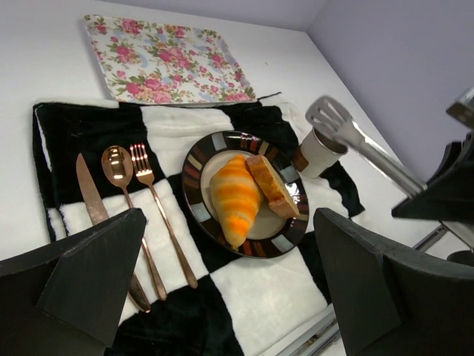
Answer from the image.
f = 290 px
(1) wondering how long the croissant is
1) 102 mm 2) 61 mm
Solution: 1
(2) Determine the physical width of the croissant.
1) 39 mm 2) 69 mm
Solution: 2
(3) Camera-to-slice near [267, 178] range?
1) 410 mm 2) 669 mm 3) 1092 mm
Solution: 1
